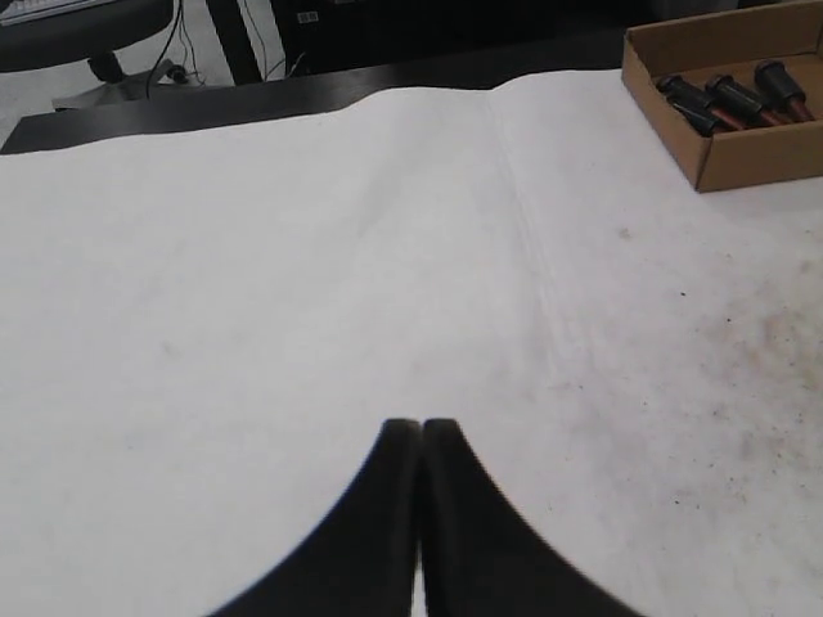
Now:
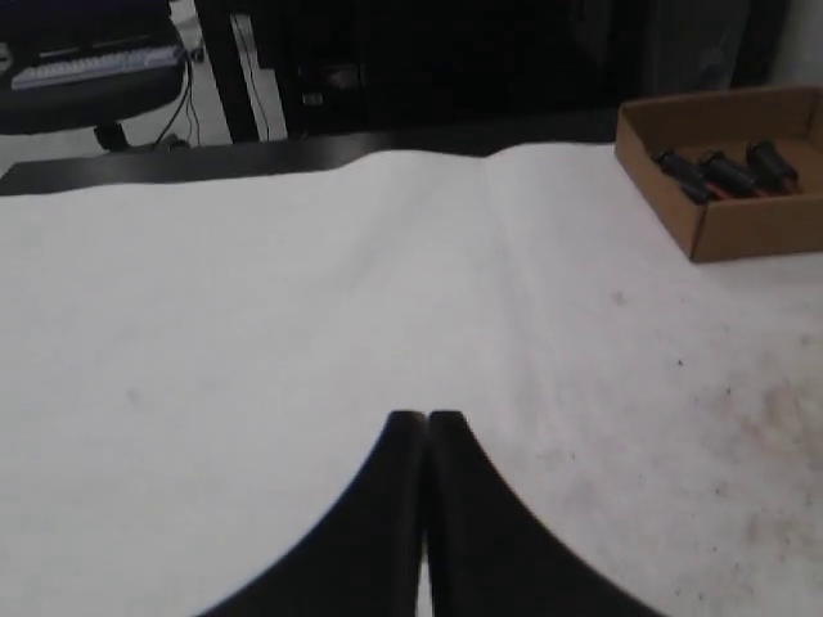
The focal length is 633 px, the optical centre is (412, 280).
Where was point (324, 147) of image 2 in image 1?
[327, 85]
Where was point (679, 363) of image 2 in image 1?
[682, 294]
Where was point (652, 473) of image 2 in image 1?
[655, 399]
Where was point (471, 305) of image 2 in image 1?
[481, 245]
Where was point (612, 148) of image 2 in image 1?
[619, 74]
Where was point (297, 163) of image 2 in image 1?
[302, 104]
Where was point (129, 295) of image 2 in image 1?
[152, 248]
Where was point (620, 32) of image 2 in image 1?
out of view
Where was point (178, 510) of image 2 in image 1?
[222, 450]
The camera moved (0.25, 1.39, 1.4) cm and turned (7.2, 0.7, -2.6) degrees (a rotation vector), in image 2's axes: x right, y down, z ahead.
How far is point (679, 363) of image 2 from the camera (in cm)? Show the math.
Match in image 1: (682, 294)
Lens distortion: small
Corrected for the turn = (682, 294) rotated by (-7.2, -0.7, 2.6) degrees = (673, 386)
Parallax in y = 386 - 363 = 23 px
Pixels from centre = 386 - 280 = 106 px
Depth = (focal length * move down - pixels from centre * move ahead) / parallax = (633 * 1.39 - 106 * 1.4) / 23 = (879.87 - 148.4) / 23 = 731.47 / 23 = 31.8 cm
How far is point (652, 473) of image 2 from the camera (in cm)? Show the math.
Match in image 1: (655, 399)
Lens distortion: small
Corrected for the turn = (655, 399) rotated by (-7.2, -0.7, 2.6) degrees = (646, 494)
Parallax in y = 494 - 473 = 21 px
Pixels from centre = 494 - 280 = 214 px
Depth = (focal length * move down - pixels from centre * move ahead) / parallax = (633 * 1.39 - 214 * 1.4) / 21 = (879.87 - 299.6) / 21 = 580.27 / 21 = 27.6 cm
